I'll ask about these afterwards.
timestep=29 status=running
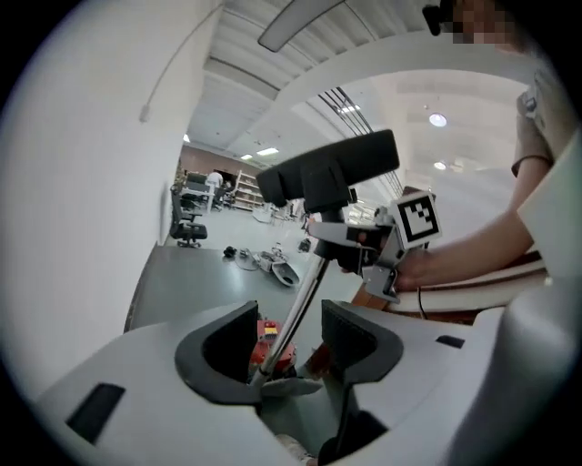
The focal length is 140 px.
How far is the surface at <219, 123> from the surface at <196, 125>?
1.07m.
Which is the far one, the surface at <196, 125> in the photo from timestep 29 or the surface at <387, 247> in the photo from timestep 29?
The surface at <196, 125> in the photo from timestep 29.
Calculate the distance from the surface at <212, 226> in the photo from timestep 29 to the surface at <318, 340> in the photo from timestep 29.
3.74m.
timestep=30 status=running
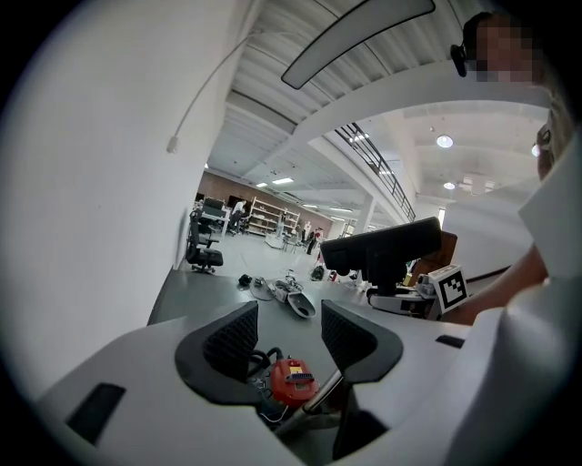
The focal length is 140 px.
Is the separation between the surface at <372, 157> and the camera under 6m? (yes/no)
Yes.
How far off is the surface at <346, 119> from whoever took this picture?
1.20m.
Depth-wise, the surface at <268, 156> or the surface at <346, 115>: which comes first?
The surface at <346, 115>.
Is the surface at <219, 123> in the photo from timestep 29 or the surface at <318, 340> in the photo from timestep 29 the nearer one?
The surface at <318, 340> in the photo from timestep 29.
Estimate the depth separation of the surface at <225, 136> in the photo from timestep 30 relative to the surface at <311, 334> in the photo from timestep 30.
1.44m.
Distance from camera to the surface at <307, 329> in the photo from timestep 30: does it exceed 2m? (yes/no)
No.
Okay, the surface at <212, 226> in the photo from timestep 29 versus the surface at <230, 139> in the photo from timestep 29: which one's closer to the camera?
The surface at <212, 226> in the photo from timestep 29.
